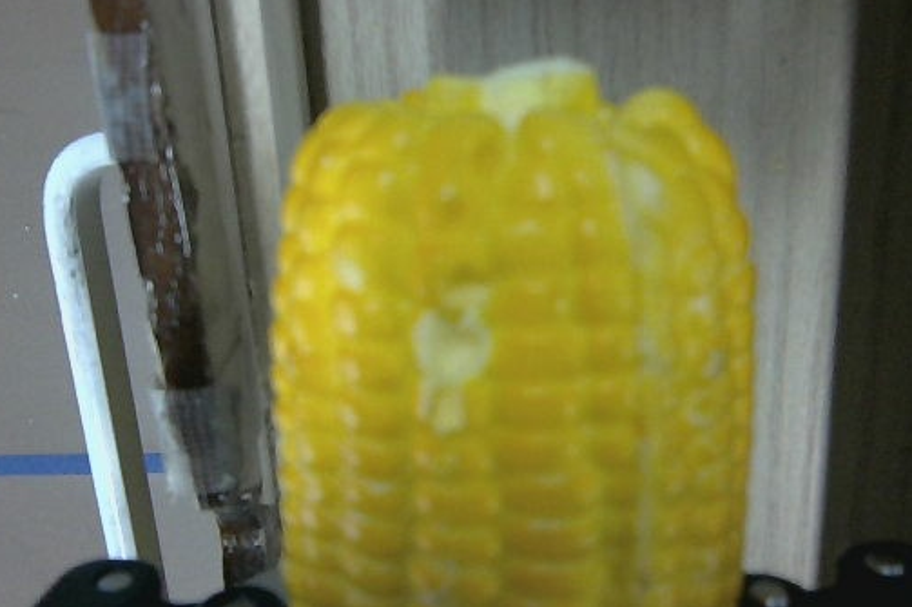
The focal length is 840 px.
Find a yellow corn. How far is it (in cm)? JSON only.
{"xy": [514, 289], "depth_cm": 8.6}
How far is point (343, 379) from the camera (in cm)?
9.0
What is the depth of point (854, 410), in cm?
21.5
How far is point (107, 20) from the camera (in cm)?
12.7
